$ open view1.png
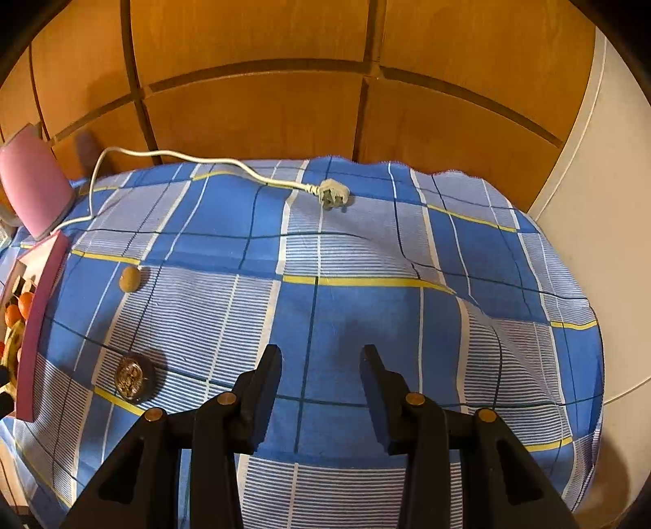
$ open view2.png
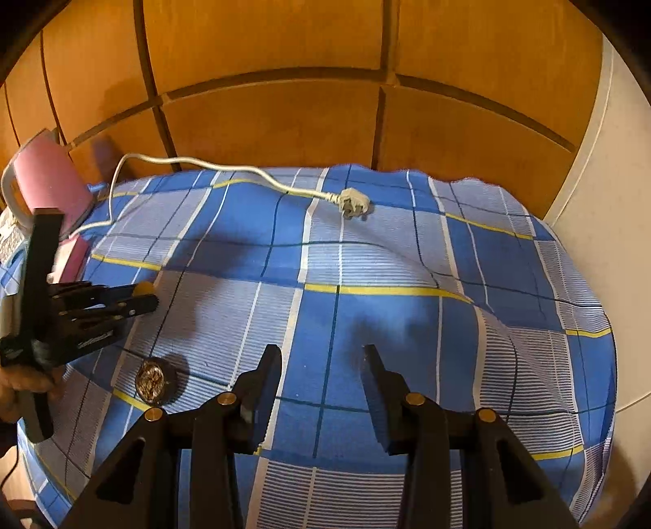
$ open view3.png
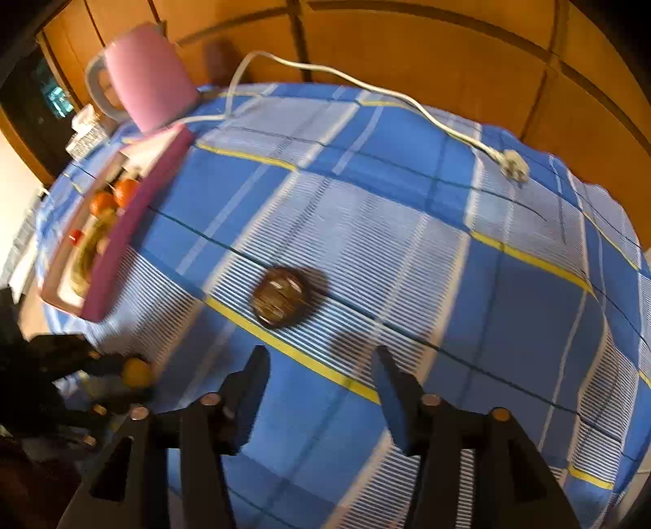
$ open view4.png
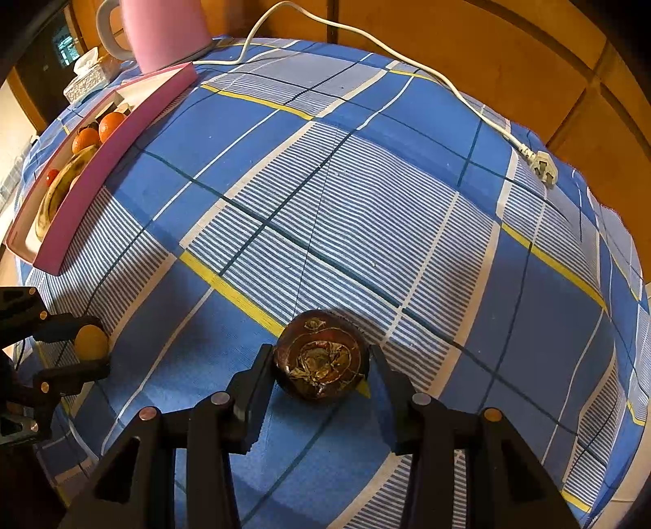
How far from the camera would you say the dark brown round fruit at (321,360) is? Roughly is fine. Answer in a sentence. From the viewpoint of this photo, the dark brown round fruit at (321,360) is 10 cm away.
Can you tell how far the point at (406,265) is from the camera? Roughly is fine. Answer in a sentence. The point at (406,265) lies at roughly 14 cm from the camera.
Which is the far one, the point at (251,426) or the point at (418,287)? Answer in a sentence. Of the pair the point at (251,426) and the point at (418,287), the one farther out is the point at (418,287).
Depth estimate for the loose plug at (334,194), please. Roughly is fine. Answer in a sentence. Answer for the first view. From the look of it, the loose plug at (334,194) is 28 cm from the camera.
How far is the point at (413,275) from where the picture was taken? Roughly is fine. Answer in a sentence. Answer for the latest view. From the look of it, the point at (413,275) is 14 cm from the camera.
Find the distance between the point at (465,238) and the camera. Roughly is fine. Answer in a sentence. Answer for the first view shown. From where the picture was taken, the point at (465,238) is about 28 cm away.
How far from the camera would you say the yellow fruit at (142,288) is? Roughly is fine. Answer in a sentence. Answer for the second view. Looking through the camera, the yellow fruit at (142,288) is about 22 cm away.
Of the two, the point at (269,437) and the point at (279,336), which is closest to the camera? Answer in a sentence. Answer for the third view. Checking the point at (269,437) against the point at (279,336), the one with less depth is the point at (269,437).
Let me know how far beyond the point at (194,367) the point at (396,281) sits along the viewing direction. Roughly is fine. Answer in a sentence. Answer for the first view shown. Compared with the point at (194,367), the point at (396,281) is farther from the lens by 3 cm.
